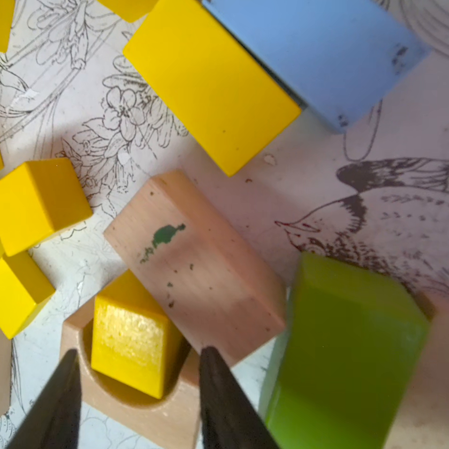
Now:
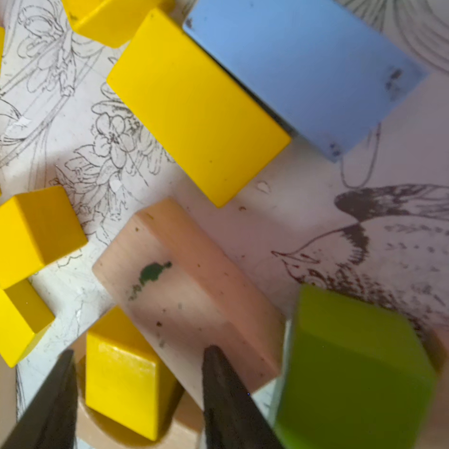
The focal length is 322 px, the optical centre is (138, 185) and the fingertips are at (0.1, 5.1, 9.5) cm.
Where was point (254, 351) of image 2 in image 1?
[261, 306]
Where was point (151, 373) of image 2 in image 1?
[159, 333]
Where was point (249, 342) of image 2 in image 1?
[256, 298]
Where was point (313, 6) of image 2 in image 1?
out of view
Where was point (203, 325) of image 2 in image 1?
[214, 284]
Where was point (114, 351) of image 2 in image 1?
[122, 312]
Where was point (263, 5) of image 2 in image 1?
out of view
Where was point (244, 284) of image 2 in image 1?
[249, 252]
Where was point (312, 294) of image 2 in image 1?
[312, 260]
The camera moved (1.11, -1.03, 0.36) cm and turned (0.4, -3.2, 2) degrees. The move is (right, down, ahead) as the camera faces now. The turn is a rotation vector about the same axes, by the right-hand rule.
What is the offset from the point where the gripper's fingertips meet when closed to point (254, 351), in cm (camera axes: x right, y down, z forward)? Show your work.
Same point in image 1: (261, 306)
Lens distortion: small
With the camera's turn undone = (261, 306) rotated by (-0.4, 3.2, -2) degrees = (287, 307)
Shift in y = 307 - 351 = -44 px
Pixels from centre = 307 - 185 = 122 px
Depth = (focal length * move down - pixels from centre * move ahead) / shift = (322 * (-1.03) - 122 * 0.36) / (-44) = (-331.66 - 43.92) / (-44) = -375.58 / (-44) = 8.5 cm
Right of the camera ≈ 3.1 cm
Down from the camera ≈ 4.1 cm
Offset = (right, down, depth) - fingertips = (3.1, 4.1, 8.5) - (0.1, 5.1, 9.5) = (3.0, -1.0, -1.0) cm
Between the fingers? maybe
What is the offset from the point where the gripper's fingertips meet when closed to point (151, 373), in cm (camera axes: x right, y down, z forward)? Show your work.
Same point in image 1: (159, 333)
Lens distortion: small
With the camera's turn undone = (159, 333) rotated by (-0.4, 3.2, -2) degrees = (182, 335)
Shift in y = 335 - 373 = -38 px
Pixels from centre = 335 - 185 = 150 px
Depth = (focal length * move down - pixels from centre * move ahead) / shift = (322 * (-1.03) - 150 * 0.36) / (-38) = (-331.66 - 54) / (-38) = -385.66 / (-38) = 10.1 cm
Right of the camera ≈ 0.4 cm
Down from the camera ≈ 5.5 cm
Offset = (right, down, depth) - fingertips = (0.4, 5.5, 10.1) - (0.1, 5.1, 9.5) = (0.3, 0.4, 0.6) cm
Between the fingers? yes
